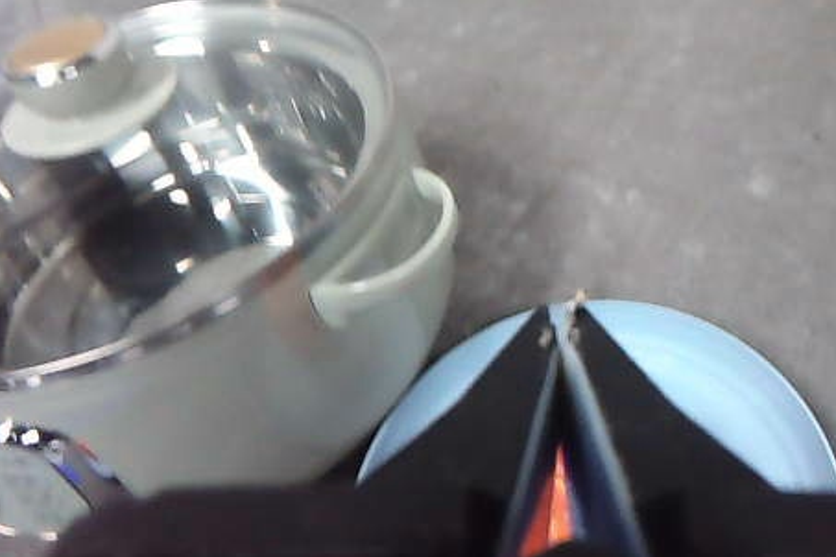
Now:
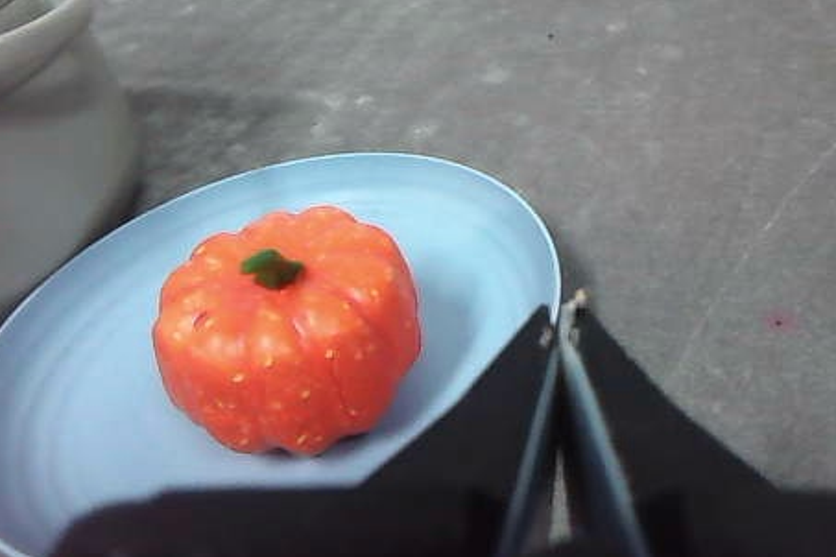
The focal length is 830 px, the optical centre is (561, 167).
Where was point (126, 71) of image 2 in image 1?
[411, 109]
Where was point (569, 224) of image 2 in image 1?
out of view
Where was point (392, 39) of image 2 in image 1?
[655, 111]
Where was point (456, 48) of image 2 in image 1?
[720, 137]
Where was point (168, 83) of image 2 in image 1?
[451, 135]
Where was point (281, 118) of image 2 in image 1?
[557, 205]
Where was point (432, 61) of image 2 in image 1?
[697, 152]
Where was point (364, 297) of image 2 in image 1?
hidden
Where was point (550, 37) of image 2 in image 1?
[817, 139]
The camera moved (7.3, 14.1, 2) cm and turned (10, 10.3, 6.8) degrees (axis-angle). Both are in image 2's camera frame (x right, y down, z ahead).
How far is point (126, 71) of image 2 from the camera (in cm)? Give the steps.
Match in image 1: (411, 109)
Lens distortion: small
Without the rotation = (411, 109) rotated by (-10, -10.3, -6.8) degrees = (251, 284)
Parallax in y = 284 - 71 = 213 px
Pixels from centre = 284 - 167 = 117 px
Depth = (focal length * move down - pixels from centre * move ahead) / parallax = (830 * 14.1 - 117 * 2) / 213 = (11703 - 234) / 213 = 11469 / 213 = 53.8 cm
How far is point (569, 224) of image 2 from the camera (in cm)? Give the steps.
Match in image 1: out of view, so can't triangulate
Depth by eye: about 35.4 cm
